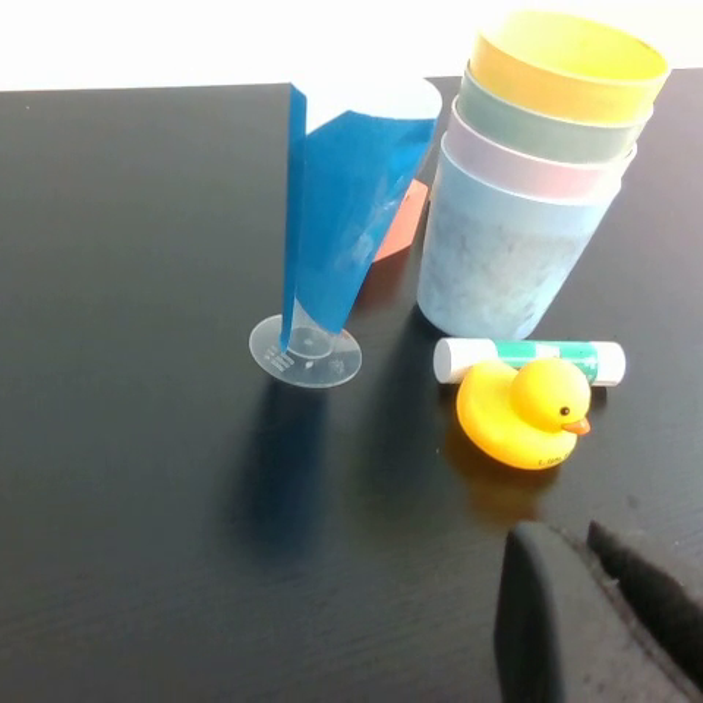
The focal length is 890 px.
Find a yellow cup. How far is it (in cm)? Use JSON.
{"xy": [564, 51], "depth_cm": 39.2}
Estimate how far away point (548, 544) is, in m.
0.105
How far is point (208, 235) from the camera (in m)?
0.507
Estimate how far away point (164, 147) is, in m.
0.593
